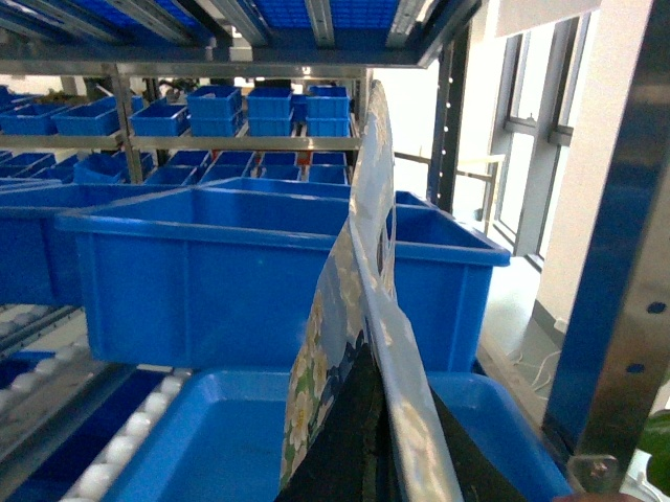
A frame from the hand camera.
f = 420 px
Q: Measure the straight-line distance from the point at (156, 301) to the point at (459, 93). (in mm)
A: ~724mm
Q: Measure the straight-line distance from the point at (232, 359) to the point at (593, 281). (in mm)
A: ~350mm
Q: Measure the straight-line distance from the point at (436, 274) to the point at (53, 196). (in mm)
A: ~935mm
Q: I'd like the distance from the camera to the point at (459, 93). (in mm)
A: ~867mm
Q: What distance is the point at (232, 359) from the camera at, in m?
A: ~0.456m
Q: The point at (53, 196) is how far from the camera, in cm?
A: ~95.1cm
